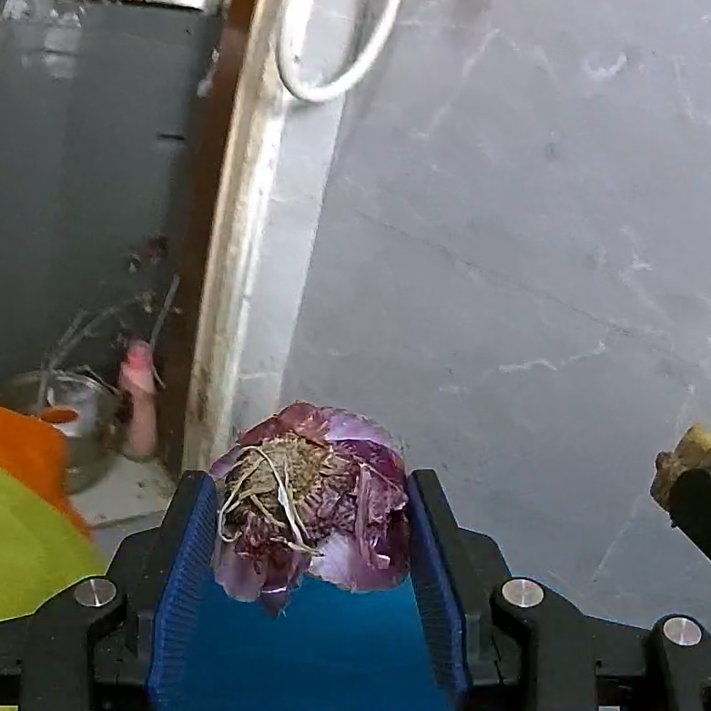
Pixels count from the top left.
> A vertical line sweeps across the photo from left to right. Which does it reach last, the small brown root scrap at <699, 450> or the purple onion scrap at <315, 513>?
The small brown root scrap
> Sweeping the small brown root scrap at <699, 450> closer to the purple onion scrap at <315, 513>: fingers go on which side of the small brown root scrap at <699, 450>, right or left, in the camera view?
Right
